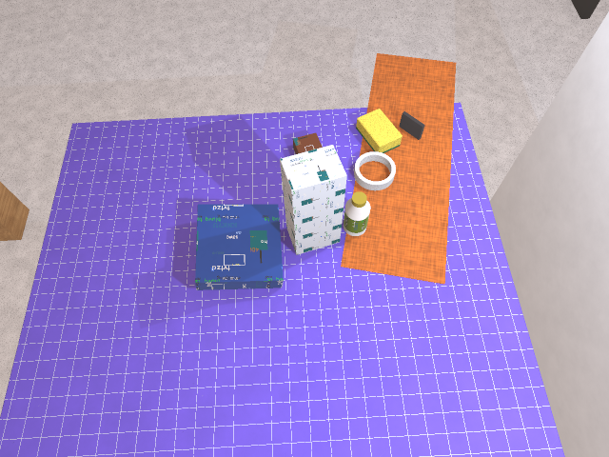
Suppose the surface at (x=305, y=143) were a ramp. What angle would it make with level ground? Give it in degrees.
0°
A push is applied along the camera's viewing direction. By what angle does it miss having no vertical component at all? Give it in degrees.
61°
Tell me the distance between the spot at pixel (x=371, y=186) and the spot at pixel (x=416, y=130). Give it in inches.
7.7in
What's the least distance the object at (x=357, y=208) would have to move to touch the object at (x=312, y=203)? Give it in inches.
0.8in
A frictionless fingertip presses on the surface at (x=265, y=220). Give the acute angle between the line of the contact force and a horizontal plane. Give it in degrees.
81°
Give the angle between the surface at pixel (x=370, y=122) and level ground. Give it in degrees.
0°
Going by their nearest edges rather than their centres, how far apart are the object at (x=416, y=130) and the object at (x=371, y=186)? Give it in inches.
4.2in
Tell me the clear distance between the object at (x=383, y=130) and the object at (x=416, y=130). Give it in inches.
1.2in
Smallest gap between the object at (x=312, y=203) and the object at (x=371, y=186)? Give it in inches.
4.3in
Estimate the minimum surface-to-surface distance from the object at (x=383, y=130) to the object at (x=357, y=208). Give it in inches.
7.0in
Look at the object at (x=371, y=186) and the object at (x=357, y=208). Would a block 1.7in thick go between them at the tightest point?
yes
